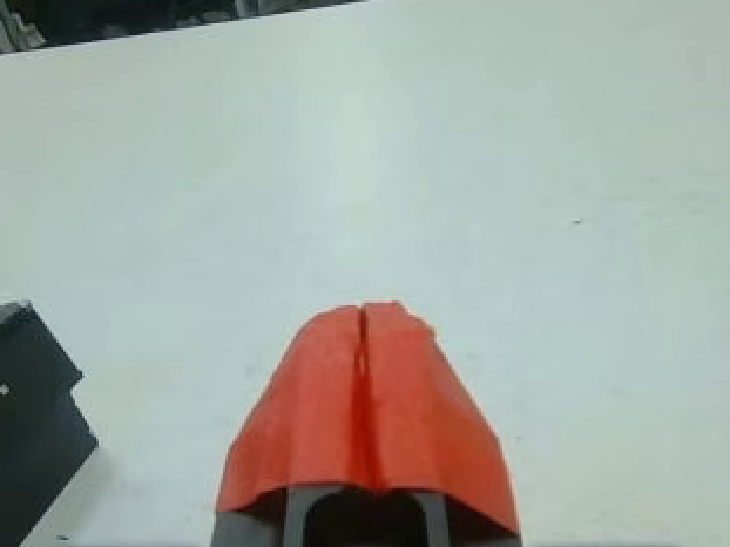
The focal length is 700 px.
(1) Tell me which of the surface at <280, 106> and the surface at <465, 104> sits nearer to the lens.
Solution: The surface at <465, 104>
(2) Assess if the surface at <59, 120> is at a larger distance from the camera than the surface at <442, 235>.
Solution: Yep
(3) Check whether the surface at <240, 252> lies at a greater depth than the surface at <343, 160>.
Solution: Nope
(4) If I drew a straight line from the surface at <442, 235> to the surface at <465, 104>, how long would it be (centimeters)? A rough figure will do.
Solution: Roughly 13 centimeters
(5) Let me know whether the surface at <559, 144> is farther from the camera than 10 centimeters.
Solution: Yep
